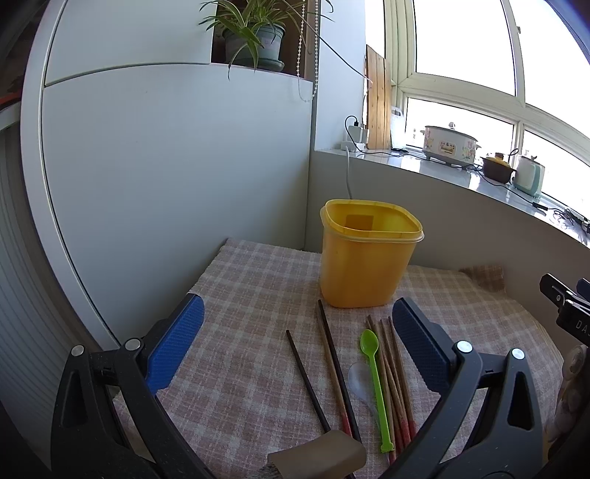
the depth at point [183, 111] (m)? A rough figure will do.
Its depth is about 0.31 metres.
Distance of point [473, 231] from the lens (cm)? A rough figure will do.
Somewhere near 39 centimetres.
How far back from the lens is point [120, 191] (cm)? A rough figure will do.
It's 28 centimetres away.
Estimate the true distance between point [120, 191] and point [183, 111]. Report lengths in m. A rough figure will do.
I get 0.17 metres.
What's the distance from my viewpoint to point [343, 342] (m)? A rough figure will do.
Around 0.28 metres.
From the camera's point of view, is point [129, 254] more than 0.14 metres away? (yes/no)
Yes
